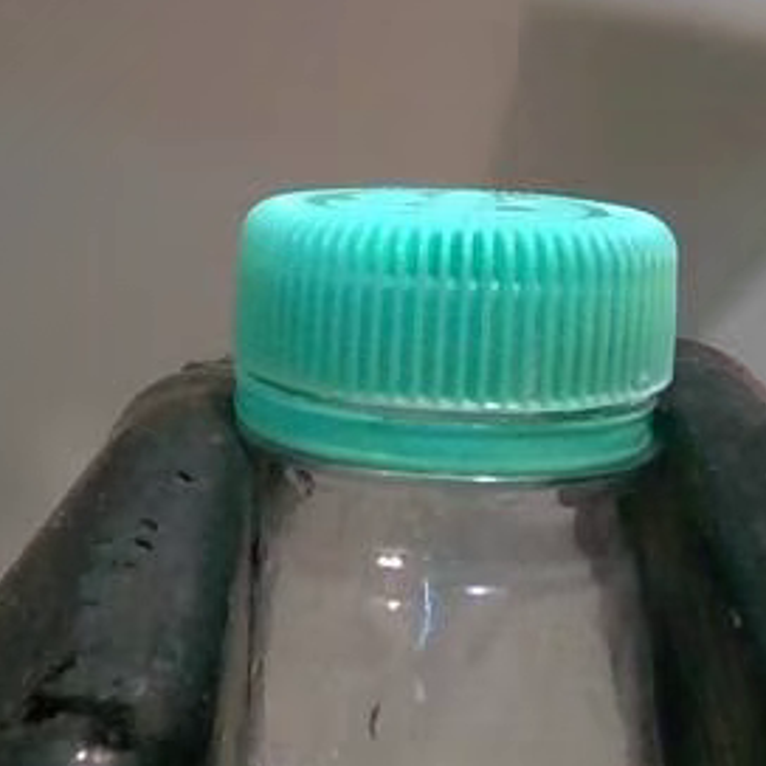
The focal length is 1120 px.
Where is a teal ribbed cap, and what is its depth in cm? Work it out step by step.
Position in the image: (446, 333)
Edge pixels: (238, 323), (672, 341)
Size in the image = √((672 − 238)² + (341 − 323)²) = 434 px
Actual size ≈ 3.1 cm
Distance = focal length × actual size / size in the image = 1120 × 3.1 / 434 = 8.0 cm
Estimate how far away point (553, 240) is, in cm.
7.3
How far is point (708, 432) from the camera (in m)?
0.08
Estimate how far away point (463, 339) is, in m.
0.07
